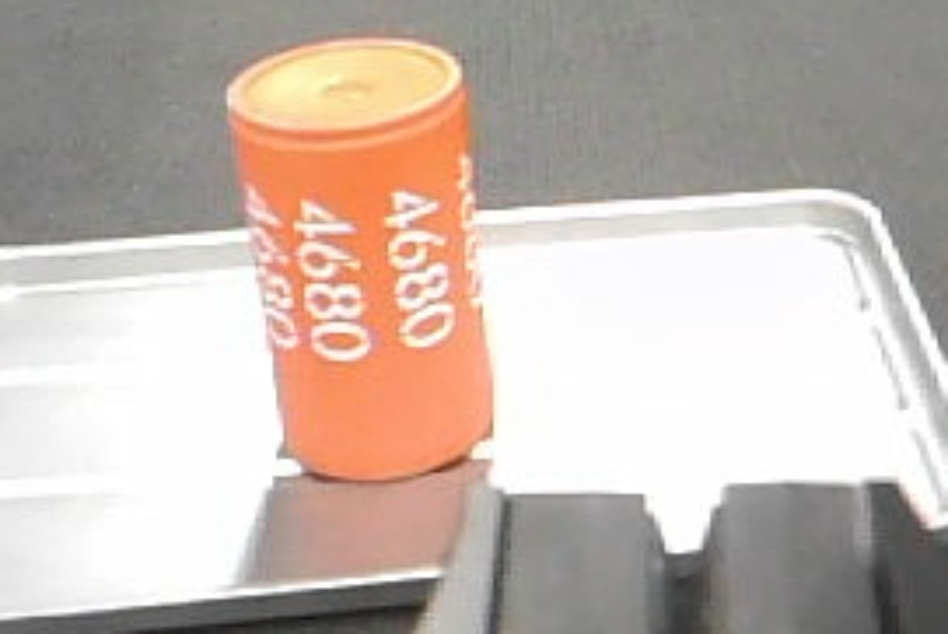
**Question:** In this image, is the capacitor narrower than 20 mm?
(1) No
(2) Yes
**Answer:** (1)

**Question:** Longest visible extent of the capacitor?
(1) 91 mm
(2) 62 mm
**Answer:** (1)

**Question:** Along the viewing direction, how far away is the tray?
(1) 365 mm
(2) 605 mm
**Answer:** (1)

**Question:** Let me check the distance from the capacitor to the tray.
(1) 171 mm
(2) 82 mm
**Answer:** (2)

